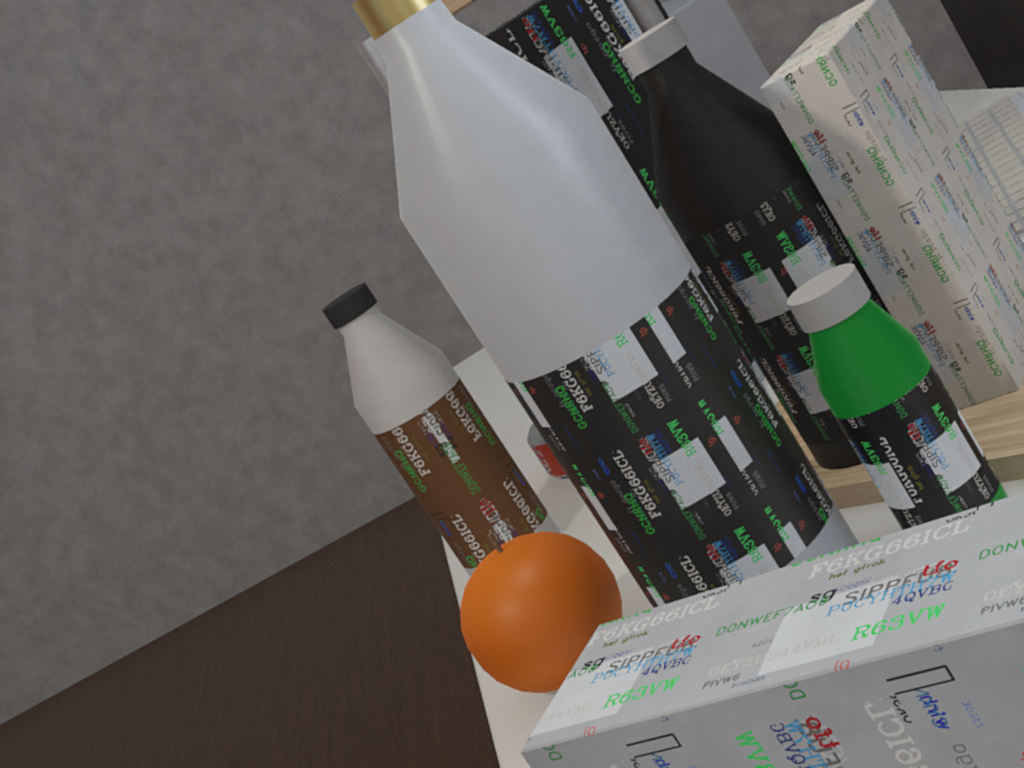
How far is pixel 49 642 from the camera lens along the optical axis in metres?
4.796

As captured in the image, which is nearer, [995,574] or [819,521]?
[995,574]

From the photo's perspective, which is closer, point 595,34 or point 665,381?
point 665,381

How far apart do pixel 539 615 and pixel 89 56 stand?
3.799m

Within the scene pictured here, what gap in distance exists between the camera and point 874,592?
0.478 m

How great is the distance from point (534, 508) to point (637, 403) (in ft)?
1.097

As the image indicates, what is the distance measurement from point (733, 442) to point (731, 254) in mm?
134

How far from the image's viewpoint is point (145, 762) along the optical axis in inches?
144.86

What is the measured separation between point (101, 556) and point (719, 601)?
14.309 feet

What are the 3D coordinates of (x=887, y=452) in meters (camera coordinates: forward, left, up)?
(0.601, -0.148, -0.027)

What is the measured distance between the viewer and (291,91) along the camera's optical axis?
4.112 meters

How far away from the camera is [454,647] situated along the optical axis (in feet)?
10.373

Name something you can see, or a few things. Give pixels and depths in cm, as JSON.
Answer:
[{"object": "bottle", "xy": [745, 220], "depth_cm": 68.8}]

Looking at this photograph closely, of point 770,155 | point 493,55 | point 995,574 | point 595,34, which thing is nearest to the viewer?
point 995,574

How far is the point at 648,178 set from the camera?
0.934 metres

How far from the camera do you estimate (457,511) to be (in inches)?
35.06

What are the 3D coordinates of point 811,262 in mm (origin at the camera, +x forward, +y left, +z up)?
(693, -136, 55)

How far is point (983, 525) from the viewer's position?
47.6 centimetres
